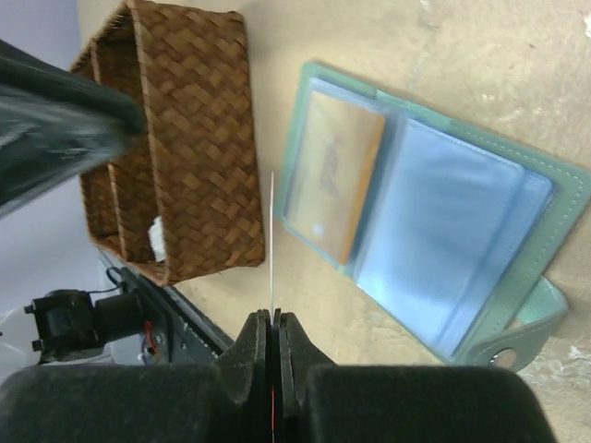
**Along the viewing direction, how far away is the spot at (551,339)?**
6.3 inches

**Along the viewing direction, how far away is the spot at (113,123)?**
5.9 inches

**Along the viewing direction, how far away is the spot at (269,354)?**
3.8 inches

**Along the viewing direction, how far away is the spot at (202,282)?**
16.7 inches

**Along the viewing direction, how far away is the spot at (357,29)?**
8.2 inches

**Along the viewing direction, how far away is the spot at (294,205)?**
10.2 inches

